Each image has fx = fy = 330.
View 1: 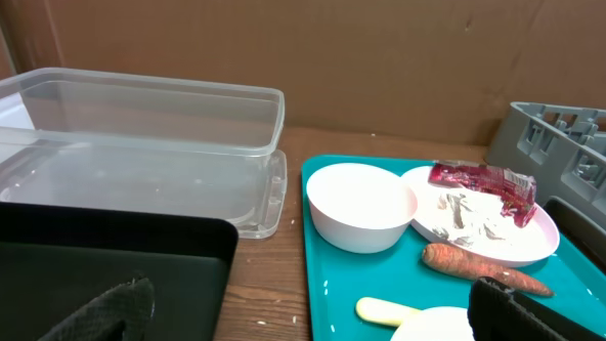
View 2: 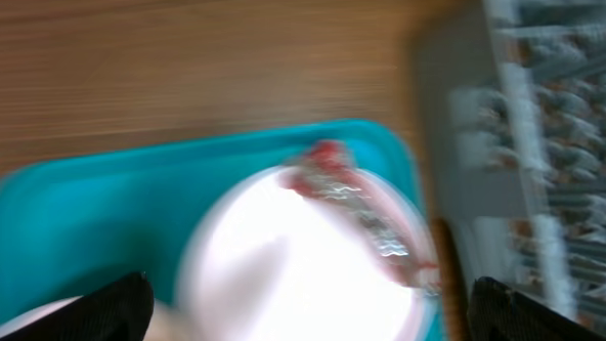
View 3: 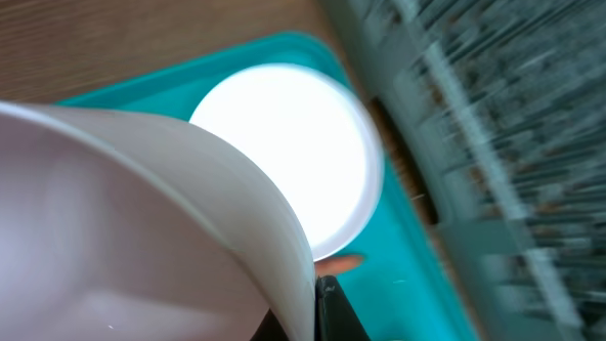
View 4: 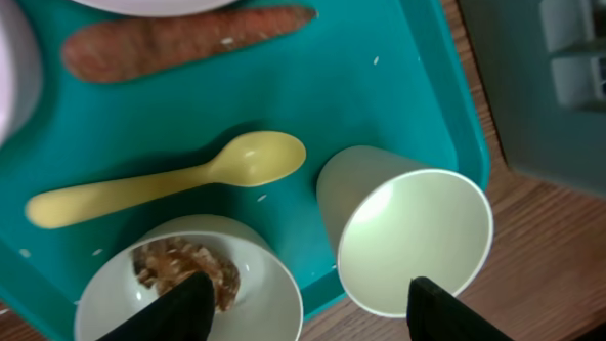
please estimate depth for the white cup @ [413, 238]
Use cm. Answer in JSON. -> {"answer_cm": 18.6}
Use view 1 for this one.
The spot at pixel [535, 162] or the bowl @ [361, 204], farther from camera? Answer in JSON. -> {"answer": "spot at pixel [535, 162]"}
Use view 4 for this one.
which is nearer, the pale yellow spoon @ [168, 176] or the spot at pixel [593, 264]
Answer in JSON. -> {"answer": "pale yellow spoon @ [168, 176]"}
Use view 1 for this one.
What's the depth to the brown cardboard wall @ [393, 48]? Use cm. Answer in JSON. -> {"answer_cm": 54.2}
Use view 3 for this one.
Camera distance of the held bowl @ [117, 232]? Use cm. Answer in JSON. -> {"answer_cm": 12.1}
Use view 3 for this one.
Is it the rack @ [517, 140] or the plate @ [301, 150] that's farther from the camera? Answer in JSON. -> {"answer": "rack"}
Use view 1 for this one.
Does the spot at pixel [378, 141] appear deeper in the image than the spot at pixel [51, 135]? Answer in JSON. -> {"answer": true}
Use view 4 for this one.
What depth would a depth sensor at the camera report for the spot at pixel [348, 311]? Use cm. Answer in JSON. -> {"answer_cm": 26.6}
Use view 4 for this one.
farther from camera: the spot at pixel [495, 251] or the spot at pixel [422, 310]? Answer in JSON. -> {"answer": "spot at pixel [495, 251]"}
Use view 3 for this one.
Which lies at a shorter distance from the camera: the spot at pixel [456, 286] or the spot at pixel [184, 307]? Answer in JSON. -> {"answer": "spot at pixel [184, 307]"}
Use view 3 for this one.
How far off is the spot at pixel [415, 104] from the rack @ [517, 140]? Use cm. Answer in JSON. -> {"answer_cm": 18.0}
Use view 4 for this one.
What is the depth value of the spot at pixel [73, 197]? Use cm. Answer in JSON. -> {"answer_cm": 18.7}
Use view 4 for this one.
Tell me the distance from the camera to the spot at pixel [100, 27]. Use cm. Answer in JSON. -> {"answer_cm": 15.3}
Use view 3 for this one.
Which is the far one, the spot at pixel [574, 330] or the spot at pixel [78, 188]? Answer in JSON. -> {"answer": "spot at pixel [574, 330]"}
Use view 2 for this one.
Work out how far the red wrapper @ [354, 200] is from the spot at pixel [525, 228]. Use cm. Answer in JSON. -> {"answer_cm": 11.9}
